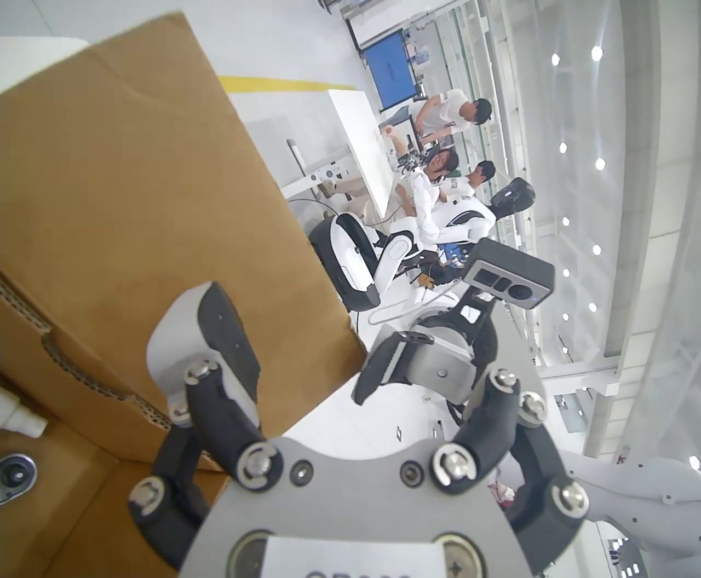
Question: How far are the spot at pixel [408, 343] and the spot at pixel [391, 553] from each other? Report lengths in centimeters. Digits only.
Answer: 17.4

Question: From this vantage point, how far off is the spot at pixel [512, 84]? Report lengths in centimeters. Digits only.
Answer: 520.7

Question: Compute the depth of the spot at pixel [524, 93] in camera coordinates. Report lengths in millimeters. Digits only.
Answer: 5231

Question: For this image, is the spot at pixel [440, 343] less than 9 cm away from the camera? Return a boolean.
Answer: False

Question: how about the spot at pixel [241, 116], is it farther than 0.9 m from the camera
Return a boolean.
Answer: True

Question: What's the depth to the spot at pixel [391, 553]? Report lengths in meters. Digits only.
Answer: 0.046

